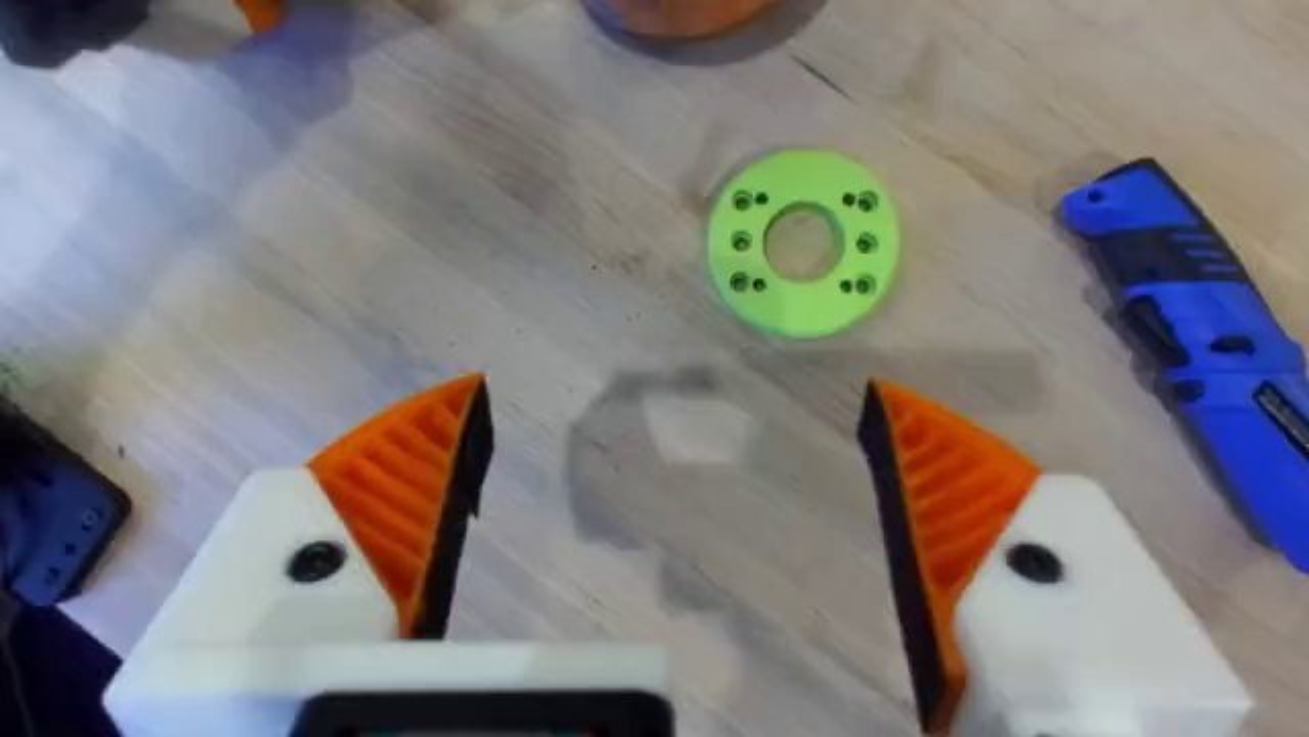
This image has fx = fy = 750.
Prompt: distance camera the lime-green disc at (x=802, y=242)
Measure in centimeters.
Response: roughly 36.3 cm

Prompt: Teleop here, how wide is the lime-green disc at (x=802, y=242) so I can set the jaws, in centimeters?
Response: roughly 8.8 cm

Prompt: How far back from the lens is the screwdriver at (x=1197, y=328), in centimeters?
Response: roughly 31.9 cm

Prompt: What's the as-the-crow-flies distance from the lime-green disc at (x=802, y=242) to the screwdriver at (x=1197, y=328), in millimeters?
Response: roughly 172 mm

